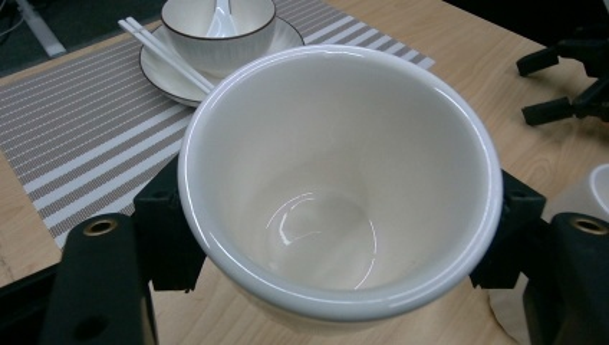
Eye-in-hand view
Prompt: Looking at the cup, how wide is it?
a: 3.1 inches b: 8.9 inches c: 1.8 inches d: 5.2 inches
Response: a

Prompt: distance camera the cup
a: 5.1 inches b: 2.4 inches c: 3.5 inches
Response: a

